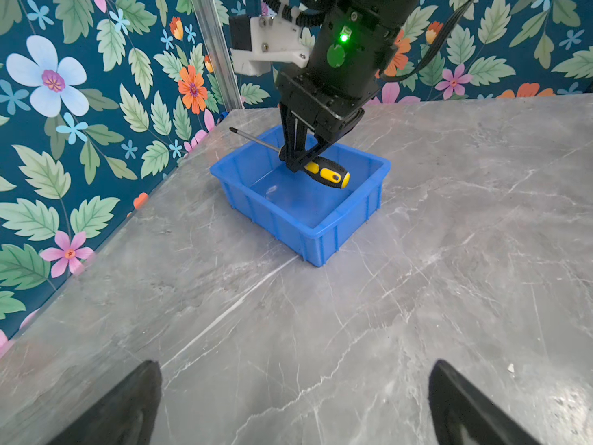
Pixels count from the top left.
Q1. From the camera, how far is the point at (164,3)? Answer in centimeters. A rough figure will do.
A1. 50 cm.

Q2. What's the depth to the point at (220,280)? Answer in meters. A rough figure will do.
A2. 0.32 m.

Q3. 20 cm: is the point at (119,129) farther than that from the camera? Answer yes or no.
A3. Yes.

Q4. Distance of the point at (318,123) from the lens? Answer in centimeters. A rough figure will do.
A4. 24 cm.

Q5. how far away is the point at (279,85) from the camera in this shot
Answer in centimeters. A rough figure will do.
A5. 25 cm.

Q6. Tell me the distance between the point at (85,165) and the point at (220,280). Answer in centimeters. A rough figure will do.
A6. 27 cm.

